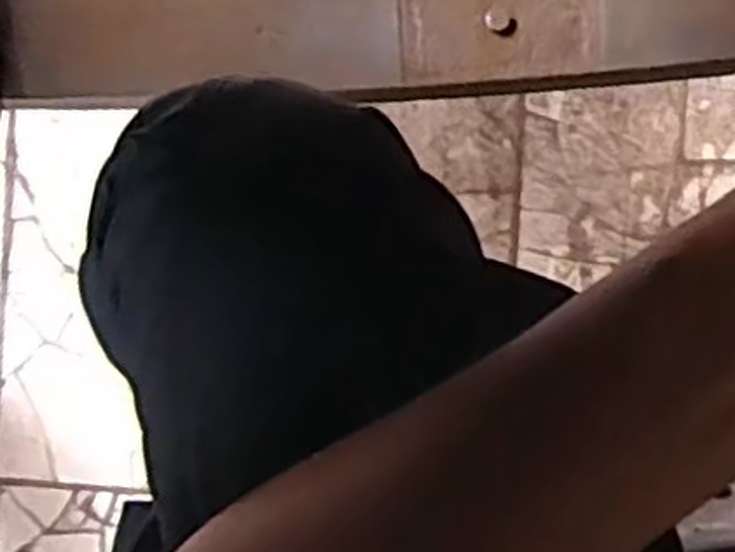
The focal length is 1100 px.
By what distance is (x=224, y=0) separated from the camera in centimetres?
57.4

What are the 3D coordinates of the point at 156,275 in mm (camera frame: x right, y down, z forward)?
(-67, 0, 352)

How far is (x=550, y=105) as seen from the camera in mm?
810

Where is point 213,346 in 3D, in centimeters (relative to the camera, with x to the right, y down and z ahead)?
(-4.9, 2.3, 35.5)

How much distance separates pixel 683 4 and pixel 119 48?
28.9 centimetres

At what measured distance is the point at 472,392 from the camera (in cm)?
28.9

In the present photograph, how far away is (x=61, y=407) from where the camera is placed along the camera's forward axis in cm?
86.8

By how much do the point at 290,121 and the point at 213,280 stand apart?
0.055 meters

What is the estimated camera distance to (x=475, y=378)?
0.951 feet

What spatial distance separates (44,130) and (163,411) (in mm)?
515

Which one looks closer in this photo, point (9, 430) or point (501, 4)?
point (501, 4)

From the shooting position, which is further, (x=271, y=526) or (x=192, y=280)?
(x=192, y=280)

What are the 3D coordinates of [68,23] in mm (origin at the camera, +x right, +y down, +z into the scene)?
(-147, -125, 554)

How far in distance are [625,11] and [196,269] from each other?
317 millimetres

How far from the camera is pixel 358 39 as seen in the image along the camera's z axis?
57.9 centimetres

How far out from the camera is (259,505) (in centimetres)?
31.7

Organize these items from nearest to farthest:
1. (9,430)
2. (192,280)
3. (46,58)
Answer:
(192,280), (46,58), (9,430)

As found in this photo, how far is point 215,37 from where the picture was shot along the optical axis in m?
0.577

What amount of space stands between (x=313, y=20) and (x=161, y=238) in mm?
265

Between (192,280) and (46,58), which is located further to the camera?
(46,58)

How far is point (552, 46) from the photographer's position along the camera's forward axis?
574 mm

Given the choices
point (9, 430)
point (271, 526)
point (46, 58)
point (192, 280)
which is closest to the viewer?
point (271, 526)

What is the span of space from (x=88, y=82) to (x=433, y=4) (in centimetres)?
18.2
